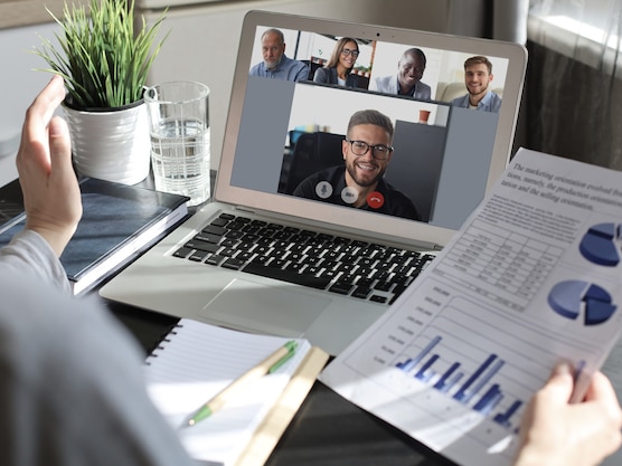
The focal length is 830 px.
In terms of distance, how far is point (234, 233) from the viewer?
49.1 inches

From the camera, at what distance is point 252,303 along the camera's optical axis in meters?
1.07

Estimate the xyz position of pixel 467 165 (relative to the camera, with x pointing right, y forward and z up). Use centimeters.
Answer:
(22, 117, 9)

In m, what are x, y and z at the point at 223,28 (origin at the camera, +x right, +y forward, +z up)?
(-0.25, 2.40, 0.59)

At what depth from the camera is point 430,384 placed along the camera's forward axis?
0.86m

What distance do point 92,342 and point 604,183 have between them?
71cm

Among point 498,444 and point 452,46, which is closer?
point 498,444

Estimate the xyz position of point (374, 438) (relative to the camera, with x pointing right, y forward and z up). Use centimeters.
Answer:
(6, 83, -21)

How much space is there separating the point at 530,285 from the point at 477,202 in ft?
1.02

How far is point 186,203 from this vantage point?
1.34 meters

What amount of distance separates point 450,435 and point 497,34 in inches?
66.8

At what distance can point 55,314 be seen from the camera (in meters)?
0.31

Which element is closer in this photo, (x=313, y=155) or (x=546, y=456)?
(x=546, y=456)

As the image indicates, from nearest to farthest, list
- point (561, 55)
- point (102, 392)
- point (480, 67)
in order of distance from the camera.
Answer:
point (102, 392) → point (480, 67) → point (561, 55)

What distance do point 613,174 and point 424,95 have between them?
0.37 m

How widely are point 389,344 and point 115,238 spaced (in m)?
0.47

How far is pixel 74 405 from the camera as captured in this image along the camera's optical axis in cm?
30

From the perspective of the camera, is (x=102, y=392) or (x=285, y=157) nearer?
(x=102, y=392)

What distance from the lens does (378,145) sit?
121 centimetres

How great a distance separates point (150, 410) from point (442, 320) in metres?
0.60

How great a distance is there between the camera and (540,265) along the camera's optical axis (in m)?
0.89

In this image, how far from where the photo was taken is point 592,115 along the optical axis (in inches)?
85.1

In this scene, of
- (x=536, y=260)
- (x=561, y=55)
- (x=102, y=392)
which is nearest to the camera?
(x=102, y=392)
